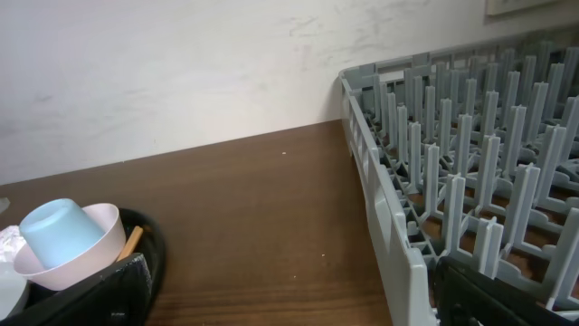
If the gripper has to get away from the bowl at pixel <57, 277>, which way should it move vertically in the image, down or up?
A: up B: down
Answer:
A
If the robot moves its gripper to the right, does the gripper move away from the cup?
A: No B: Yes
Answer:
B
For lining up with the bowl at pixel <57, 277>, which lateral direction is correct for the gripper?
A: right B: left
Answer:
B
